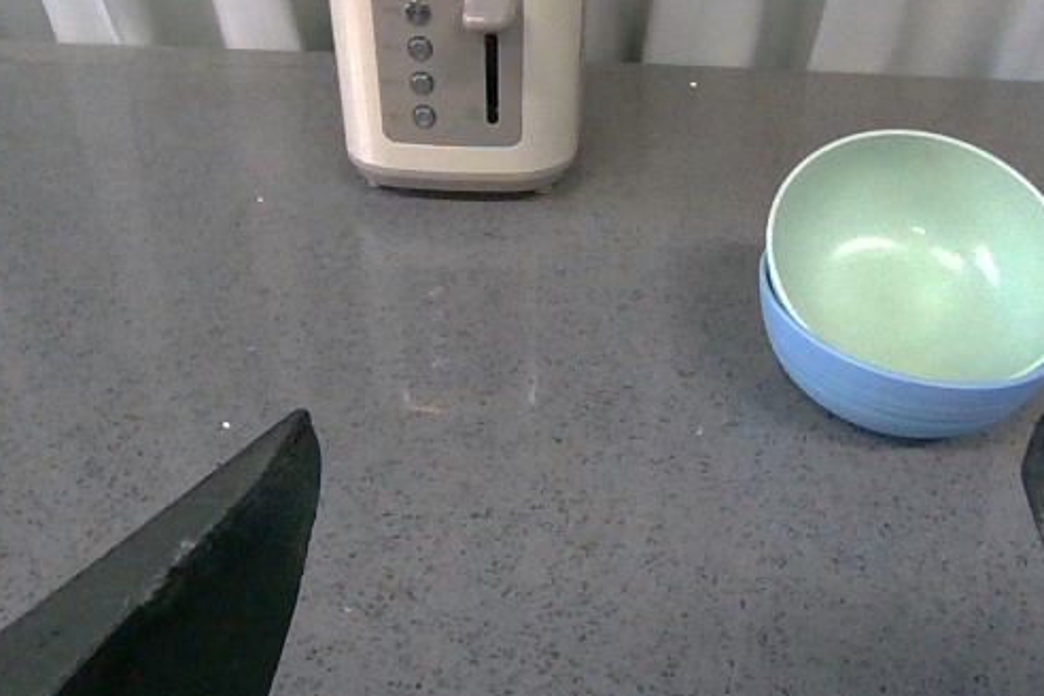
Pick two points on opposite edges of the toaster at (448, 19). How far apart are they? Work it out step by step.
True size ≈ 14.3 cm
Edges: (332, 19), (582, 19)
Size in pixels = 582 − 332 = 250 px
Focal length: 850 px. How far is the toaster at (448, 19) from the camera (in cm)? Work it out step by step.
Depth = focal length × true size ÷ size in pixels = 850 × 14.3 ÷ 250 = 48.6 cm
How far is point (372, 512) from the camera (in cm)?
32.8
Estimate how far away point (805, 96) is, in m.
0.736
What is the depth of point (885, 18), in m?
0.757
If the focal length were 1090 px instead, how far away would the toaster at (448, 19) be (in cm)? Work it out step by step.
Depth = focal length × true size ÷ size in pixels = 1090 × 14.3 ÷ 250 = 62.3 cm
